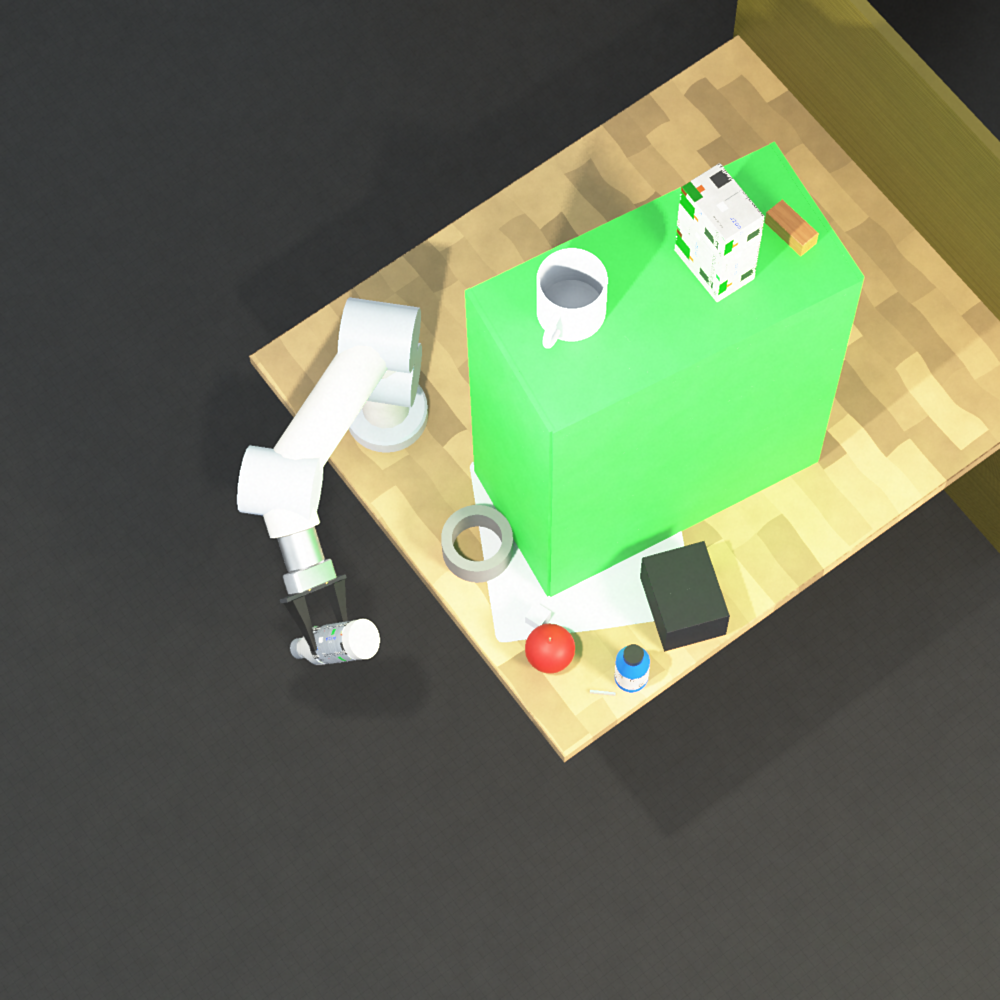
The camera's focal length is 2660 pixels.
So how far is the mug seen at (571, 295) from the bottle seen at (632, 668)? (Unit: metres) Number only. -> 0.63
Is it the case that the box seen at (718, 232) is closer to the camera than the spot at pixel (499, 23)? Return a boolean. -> True
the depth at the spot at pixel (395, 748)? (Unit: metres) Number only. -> 4.61
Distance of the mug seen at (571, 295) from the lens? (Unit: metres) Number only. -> 3.52
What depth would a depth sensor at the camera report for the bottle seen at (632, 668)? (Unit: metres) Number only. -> 3.87
